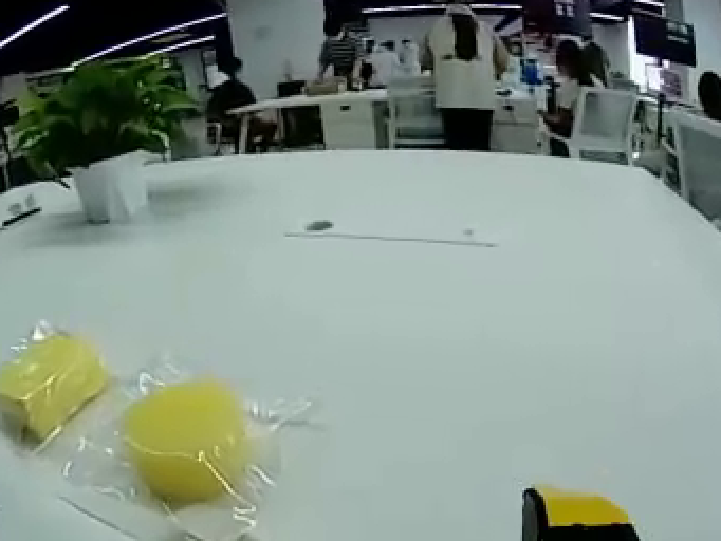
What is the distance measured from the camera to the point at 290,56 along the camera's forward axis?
192.53 inches

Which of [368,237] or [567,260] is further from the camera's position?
[368,237]

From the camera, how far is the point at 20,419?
260mm

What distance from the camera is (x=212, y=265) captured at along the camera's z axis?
547 mm

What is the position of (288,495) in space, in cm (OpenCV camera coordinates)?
(-3.7, 13.1, 23.5)

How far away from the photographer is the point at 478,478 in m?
0.242

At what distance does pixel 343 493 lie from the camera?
237 millimetres

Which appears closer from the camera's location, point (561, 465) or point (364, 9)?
point (561, 465)

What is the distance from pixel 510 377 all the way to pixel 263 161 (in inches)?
38.50

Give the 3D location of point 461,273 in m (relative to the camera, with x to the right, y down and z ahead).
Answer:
(0.112, 0.002, 0.483)

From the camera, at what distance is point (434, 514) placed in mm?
221

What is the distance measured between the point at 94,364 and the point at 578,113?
98.45 inches

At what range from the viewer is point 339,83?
3.748 meters

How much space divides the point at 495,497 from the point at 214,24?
6101 mm

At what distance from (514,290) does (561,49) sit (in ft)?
8.685

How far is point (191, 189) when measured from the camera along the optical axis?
3.089 feet

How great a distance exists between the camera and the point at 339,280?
487mm

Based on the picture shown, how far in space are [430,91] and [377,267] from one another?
9.063 feet

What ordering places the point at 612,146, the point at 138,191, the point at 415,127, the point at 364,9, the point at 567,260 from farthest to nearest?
the point at 364,9, the point at 415,127, the point at 612,146, the point at 138,191, the point at 567,260

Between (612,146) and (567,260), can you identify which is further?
(612,146)

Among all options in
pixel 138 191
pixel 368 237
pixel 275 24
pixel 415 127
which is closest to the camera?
pixel 368 237

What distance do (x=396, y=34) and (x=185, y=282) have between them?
6283mm

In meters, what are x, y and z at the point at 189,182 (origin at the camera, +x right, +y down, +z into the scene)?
(-0.407, -0.219, 1.012)
